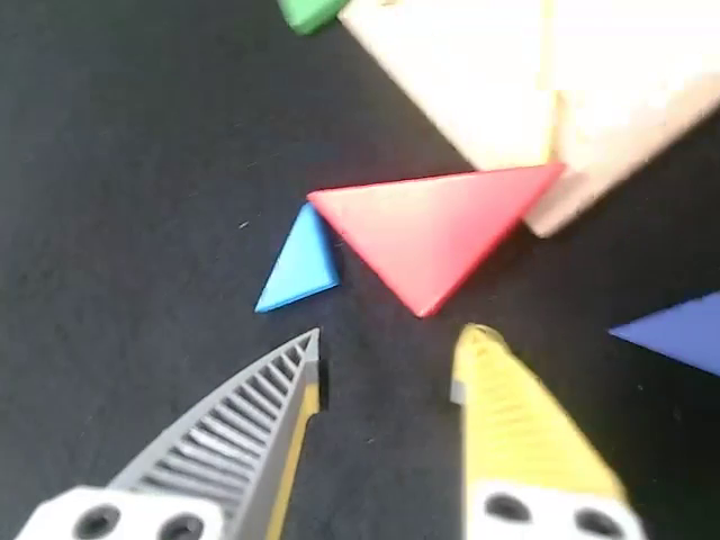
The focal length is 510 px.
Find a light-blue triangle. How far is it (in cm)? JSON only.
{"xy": [302, 264], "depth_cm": 19.7}
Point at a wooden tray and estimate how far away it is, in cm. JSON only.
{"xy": [484, 79], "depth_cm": 18.4}
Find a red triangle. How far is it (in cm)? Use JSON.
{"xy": [433, 225], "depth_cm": 17.5}
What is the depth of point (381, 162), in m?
0.20
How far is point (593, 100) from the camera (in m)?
0.17
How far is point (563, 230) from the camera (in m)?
0.17
